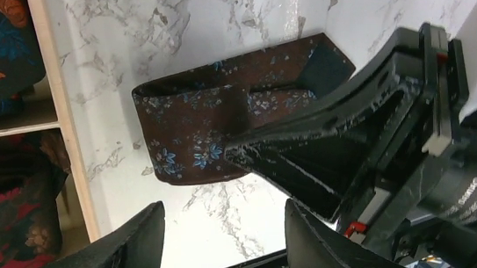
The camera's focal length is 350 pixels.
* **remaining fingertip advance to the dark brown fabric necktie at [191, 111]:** 9 cm.
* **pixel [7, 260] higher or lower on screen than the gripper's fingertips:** Lower.
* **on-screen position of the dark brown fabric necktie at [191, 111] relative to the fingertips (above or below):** Above.
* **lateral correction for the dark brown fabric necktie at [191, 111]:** Left.
